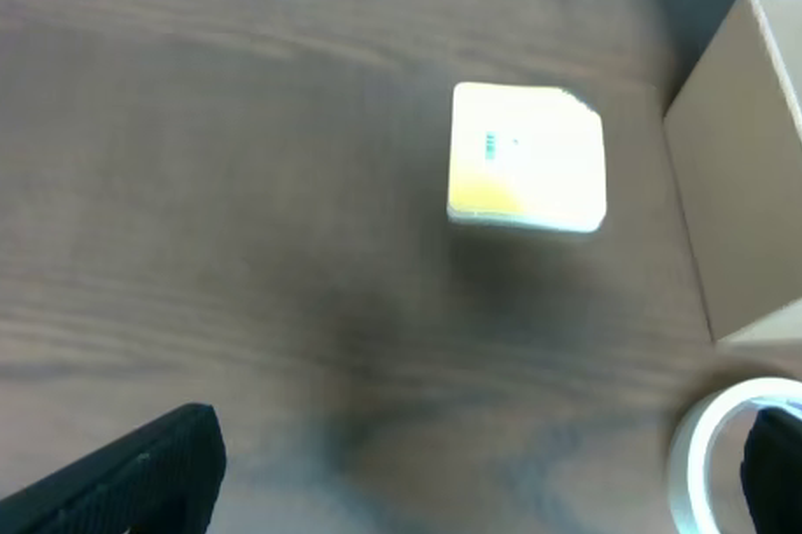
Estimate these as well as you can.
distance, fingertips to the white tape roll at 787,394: 20.9 cm
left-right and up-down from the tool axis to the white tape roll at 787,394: right 13.7 cm, down 10.0 cm
